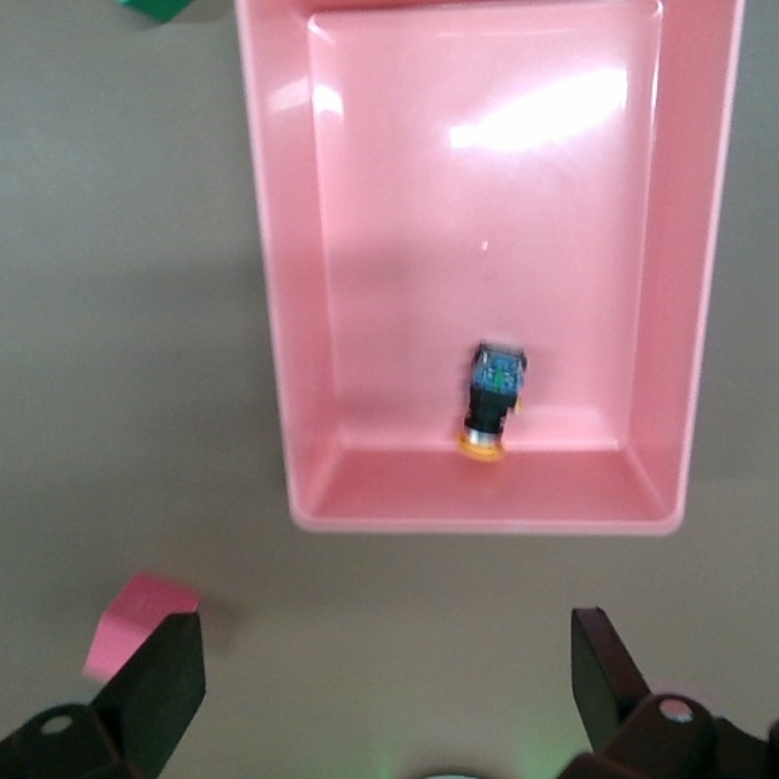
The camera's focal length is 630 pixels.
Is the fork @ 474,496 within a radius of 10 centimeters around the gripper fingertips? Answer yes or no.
Not found
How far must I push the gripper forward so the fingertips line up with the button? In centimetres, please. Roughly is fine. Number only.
27
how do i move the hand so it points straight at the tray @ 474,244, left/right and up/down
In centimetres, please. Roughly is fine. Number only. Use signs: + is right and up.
4, 13
